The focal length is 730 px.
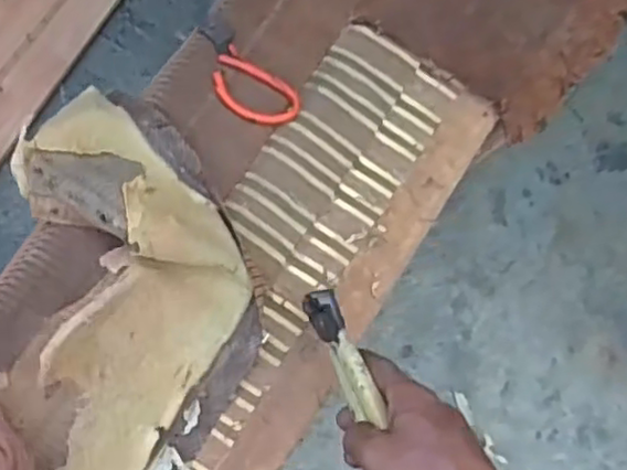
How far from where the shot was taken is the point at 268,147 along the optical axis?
0.623 metres

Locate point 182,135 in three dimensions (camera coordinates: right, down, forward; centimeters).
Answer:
(-11.1, -8.3, 60.7)

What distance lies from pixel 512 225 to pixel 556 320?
7.96 inches

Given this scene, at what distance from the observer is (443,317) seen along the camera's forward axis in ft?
4.805

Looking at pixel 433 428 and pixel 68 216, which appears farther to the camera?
pixel 68 216

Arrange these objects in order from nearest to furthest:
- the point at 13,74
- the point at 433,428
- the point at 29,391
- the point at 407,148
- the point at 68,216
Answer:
the point at 433,428 < the point at 29,391 < the point at 68,216 < the point at 407,148 < the point at 13,74

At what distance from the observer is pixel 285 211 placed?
610mm

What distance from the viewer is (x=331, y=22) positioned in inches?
26.65

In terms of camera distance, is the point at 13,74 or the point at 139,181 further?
the point at 13,74

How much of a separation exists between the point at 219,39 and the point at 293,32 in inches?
2.64

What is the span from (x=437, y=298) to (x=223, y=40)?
0.943 m

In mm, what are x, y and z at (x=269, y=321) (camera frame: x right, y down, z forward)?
(-37, 70, 586)

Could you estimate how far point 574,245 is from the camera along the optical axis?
154.9 centimetres

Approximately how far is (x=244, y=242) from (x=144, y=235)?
102mm

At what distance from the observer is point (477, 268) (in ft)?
4.919

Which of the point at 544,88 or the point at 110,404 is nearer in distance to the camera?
the point at 110,404

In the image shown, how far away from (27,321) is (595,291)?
1.250 m

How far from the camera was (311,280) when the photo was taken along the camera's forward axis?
0.603 meters

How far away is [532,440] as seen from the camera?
144.2cm

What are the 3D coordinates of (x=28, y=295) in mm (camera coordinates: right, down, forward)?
(-223, 46, 539)

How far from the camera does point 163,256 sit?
52.6 cm

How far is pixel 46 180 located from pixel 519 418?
113.8 cm

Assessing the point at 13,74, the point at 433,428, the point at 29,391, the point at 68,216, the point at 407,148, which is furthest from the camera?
the point at 13,74
